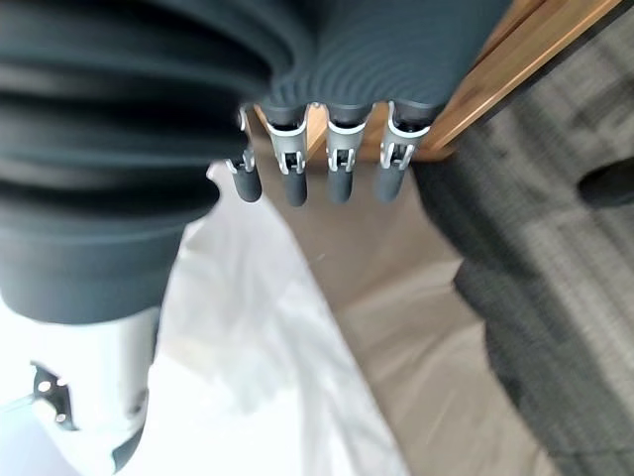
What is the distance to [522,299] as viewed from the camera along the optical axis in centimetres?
61.1

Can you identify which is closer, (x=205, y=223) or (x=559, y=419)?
(x=205, y=223)

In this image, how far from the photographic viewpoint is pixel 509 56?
40.0cm

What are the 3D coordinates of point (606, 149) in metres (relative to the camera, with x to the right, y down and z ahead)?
(0.493, -0.168, 0.502)

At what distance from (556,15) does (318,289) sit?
41.7 centimetres

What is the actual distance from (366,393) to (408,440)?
0.242 feet

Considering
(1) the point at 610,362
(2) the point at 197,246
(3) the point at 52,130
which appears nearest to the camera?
(3) the point at 52,130

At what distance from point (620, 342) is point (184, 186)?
0.738 meters

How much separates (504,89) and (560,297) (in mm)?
376

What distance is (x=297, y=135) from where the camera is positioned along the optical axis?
13.1cm

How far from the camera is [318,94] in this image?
0.073m

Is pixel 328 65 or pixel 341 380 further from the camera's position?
pixel 341 380

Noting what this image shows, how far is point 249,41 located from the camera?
0.051 m

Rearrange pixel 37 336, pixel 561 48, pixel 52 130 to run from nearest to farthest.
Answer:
pixel 52 130
pixel 37 336
pixel 561 48

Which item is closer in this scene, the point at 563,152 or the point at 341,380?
the point at 341,380

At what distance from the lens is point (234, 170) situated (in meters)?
0.144

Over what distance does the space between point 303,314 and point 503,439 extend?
1.093 ft

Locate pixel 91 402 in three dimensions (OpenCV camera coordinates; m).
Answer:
(-0.056, 0.040, 0.084)

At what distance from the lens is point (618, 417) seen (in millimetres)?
526

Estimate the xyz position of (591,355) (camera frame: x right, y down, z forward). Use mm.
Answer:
(509, 180, 546)

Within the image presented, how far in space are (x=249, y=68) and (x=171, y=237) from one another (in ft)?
0.115

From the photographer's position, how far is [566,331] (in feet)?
1.866

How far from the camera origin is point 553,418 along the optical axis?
1.959ft
